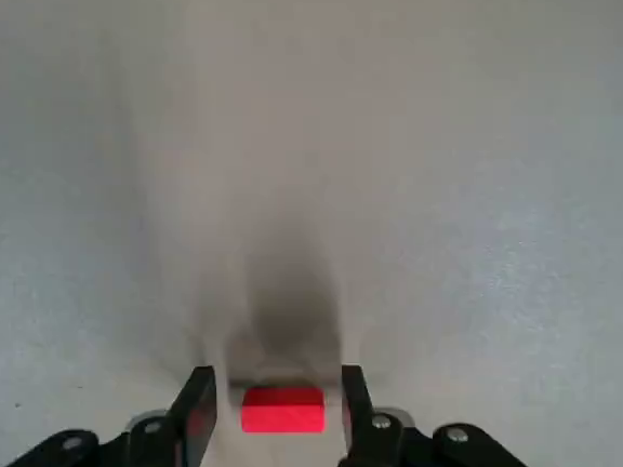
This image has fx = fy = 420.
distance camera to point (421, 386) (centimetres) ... 16.4
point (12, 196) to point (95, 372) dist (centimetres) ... 7.4
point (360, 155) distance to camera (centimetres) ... 15.1
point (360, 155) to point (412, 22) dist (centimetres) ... 4.8
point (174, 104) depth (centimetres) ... 14.8
